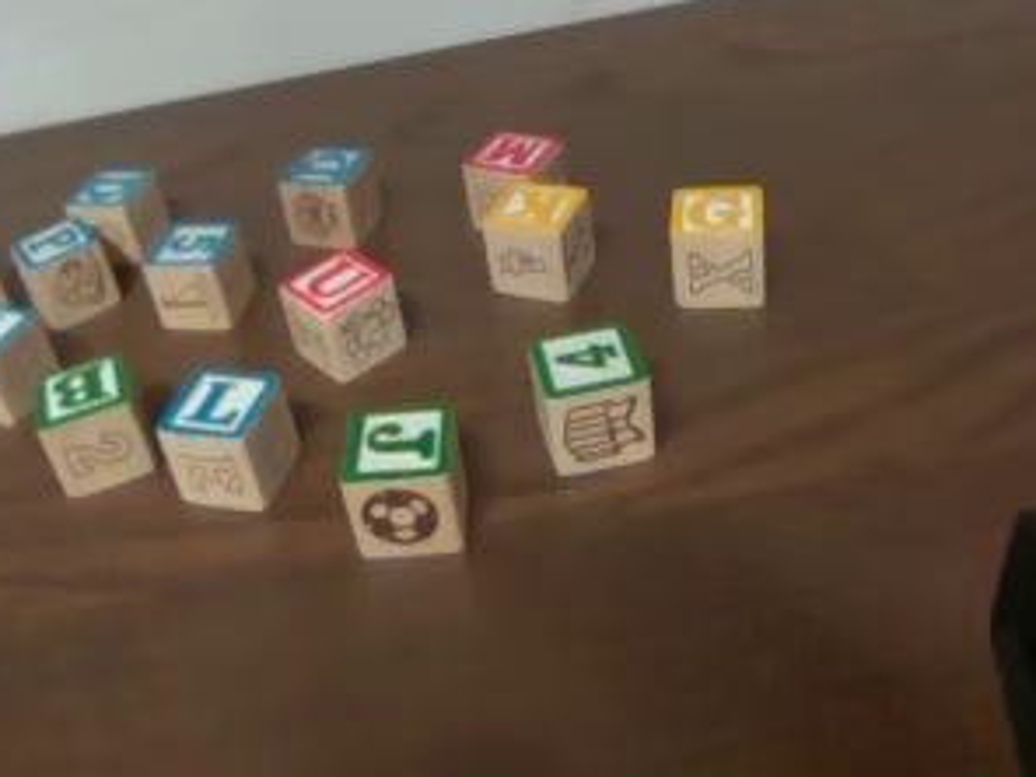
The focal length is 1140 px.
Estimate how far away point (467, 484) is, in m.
0.342
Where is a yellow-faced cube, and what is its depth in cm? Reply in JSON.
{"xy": [537, 232], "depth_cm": 39.7}
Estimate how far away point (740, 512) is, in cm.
31.4
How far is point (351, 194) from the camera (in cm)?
45.6
